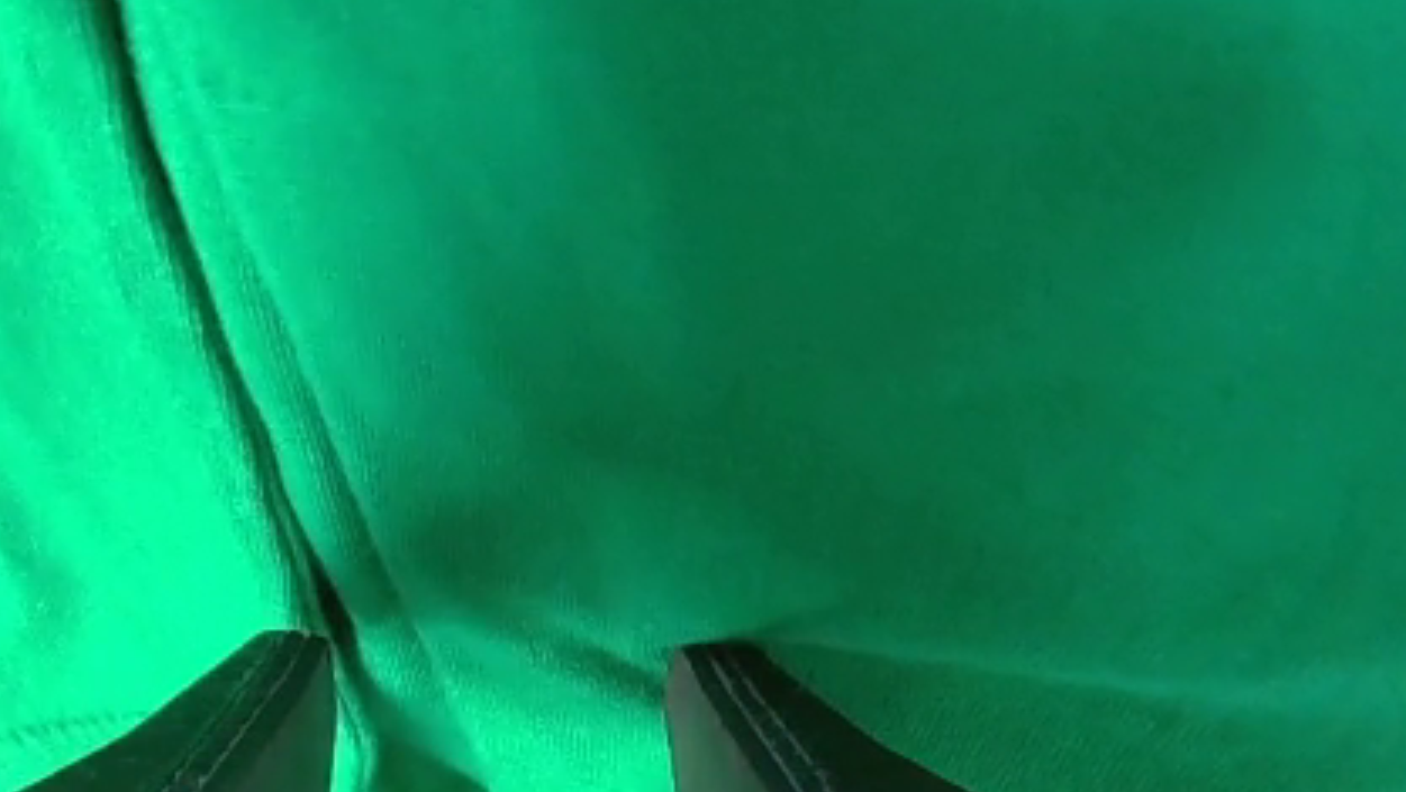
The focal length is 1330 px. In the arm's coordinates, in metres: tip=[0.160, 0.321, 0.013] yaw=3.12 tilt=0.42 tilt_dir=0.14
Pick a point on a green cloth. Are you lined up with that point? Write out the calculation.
Green cloth: pixel (531, 180)
Going straight down, the gripper lands at: (479, 644)
Error right in the picture ≈ 0.001 m
Error up in the picture ≈ 0.060 m
Picture right, in the arm's axes = (cos(yaw), sin(yaw)) = (cos(3.12), sin(3.12)) = (-1.000, 0.022)
Picture up, in the arm's axes = (-sin(yaw), cos(yaw)) = (-0.022, -1.000)
Move = error right · picture right + error up · picture up = 0.001 · (-1.000, 0.022) + 0.060 · (-0.022, -1.000) = (-0.002, -0.060) m
Target = tip + move = (0.160, 0.321) + (-0.002, -0.060) = (0.158, 0.261) m
Distance to move = √((-0.002)² + (-0.060)²) = 0.060 m
Lined up (within 0.02 m)? 0.060 ≥ 0.02, so no
